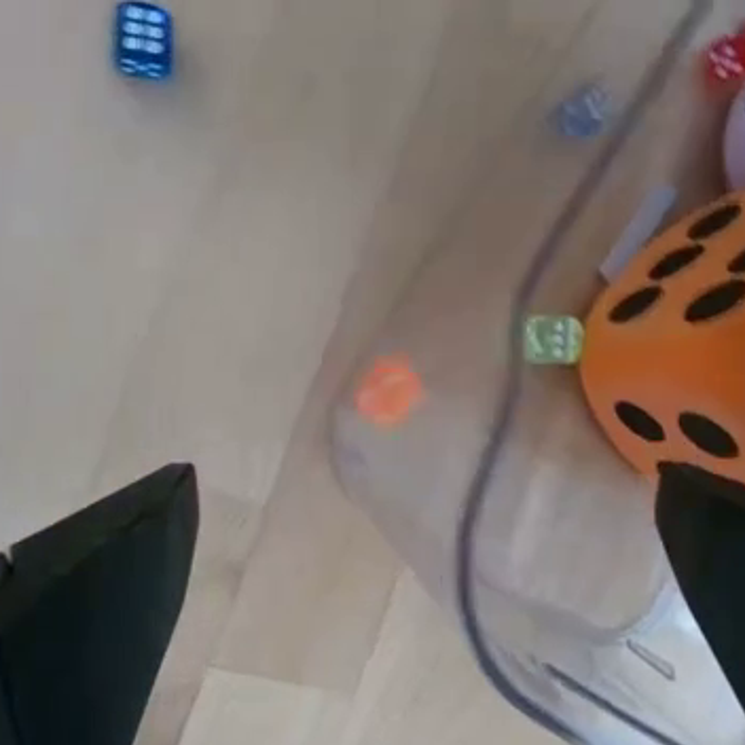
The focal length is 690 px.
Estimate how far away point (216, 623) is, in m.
0.193
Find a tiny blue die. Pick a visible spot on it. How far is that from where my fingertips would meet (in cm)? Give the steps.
Where the fingertips would meet: pixel (439, 494), depth ~ 10.9 cm
Tiny blue die: pixel (142, 30), depth ~ 16.9 cm
Forward = object depth - fingertip depth = 16.9 - 10.9 = 6.0 cm
Right of the fingertips ~ -6.7 cm
Down from the fingertips ~ -10.4 cm
Total distance = sqrt(forward**2 + right**2 + down**2) = sqrt(6.0**2 + (-6.7)**2 + (-10.4)**2) = 13.7 cm
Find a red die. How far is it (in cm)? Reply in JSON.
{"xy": [739, 51], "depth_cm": 24.2}
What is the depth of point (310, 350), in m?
0.197
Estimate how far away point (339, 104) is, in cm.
19.5
